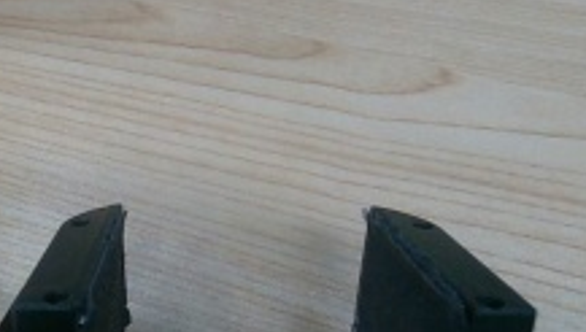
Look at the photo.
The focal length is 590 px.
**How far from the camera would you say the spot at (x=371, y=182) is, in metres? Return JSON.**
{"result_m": 0.140}

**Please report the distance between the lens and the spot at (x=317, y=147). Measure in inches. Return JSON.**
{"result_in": 5.7}

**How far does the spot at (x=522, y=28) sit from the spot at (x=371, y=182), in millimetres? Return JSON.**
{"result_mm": 72}

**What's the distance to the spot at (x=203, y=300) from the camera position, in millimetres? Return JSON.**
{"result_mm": 116}

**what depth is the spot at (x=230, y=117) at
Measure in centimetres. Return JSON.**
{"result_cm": 14.6}

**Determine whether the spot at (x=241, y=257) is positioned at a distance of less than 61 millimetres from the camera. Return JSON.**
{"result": false}

